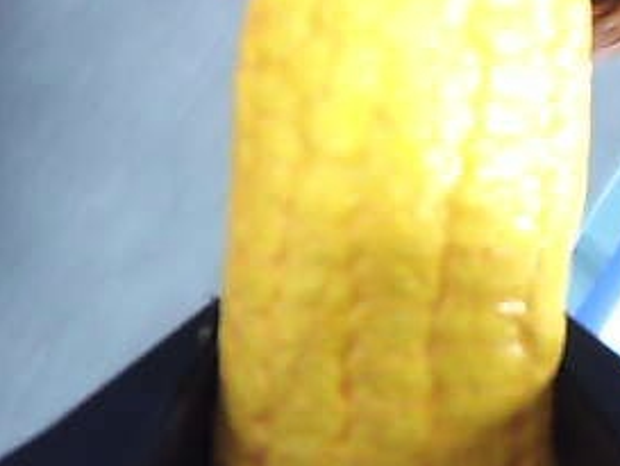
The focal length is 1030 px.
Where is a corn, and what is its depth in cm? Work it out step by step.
Pixel: (416, 35)
Edges: (235, 163), (582, 181)
Apparent size = sqrt((582 - 235)^2 + (181 - 163)^2) = 347 px
Actual size ≈ 3.7 cm
Depth = focal length * actual size / apparent size = 1030 * 3.7 / 347 = 11.0 cm
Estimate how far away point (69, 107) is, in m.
0.308
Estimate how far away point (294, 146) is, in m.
0.105
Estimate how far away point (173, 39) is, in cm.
32.8
